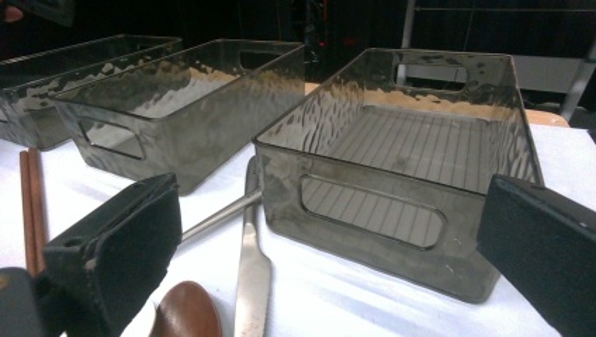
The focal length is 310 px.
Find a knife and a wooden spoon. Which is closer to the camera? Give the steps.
Knife: pixel (250, 295), depth ≈ 18.3 cm
Wooden spoon: pixel (187, 318), depth ≈ 16.0 cm
Comparison: 16.0 < 18.3
Closer: wooden spoon
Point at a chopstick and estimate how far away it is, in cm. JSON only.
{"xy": [31, 193], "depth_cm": 28.3}
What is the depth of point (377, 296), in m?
0.183
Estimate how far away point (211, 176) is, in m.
0.299
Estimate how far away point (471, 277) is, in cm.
16.4
